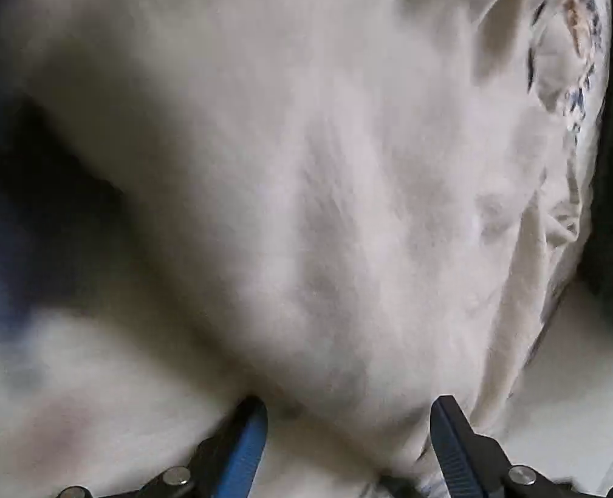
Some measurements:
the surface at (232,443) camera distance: 8.8 centimetres
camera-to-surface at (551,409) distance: 62.4 centimetres
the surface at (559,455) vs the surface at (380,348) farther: the surface at (559,455)
